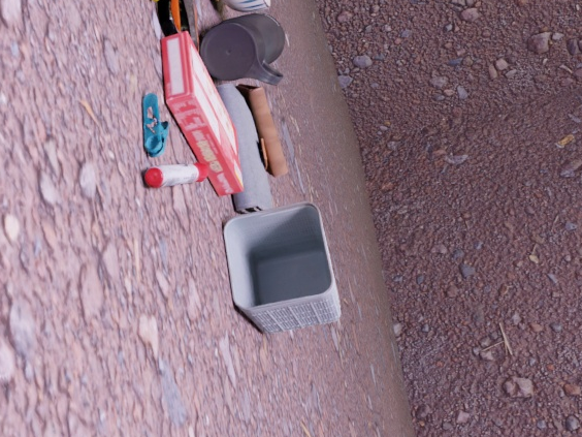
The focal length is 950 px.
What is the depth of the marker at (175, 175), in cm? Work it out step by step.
Opposite edges: (143, 179), (208, 170)
Physical size across the view: about 5.0 cm
Apparent size = sqrt((208 - 143)^2 + (179 - 170)^2) = 66 px
Depth = focal length * physical size / apparent size = 950 * 5.0 / 66 = 72.0 cm
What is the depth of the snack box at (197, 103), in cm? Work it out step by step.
Opposite edges: (162, 39), (240, 191)
Physical size across the view: about 15.3 cm
Apparent size = sqrt((240 - 162)^2 + (191 - 39)^2) = 171 px
Depth = focal length * physical size / apparent size = 950 * 15.3 / 171 = 85.0 cm
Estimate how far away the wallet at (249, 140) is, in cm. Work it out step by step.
Opposite edges: (233, 84), (252, 211)
Physical size across the view: about 13.5 cm
Apparent size = sqrt((252 - 233)^2 + (211 - 84)^2) = 128 px
Depth = focal length * physical size / apparent size = 950 * 13.5 / 128 = 100.2 cm
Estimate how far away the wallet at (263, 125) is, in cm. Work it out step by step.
Opposite edges: (250, 85), (281, 176)
Physical size across the view: about 11.0 cm
Apparent size = sqrt((281 - 250)^2 + (176 - 85)^2) = 96 px
Depth = focal length * physical size / apparent size = 950 * 11.0 / 96 = 108.9 cm
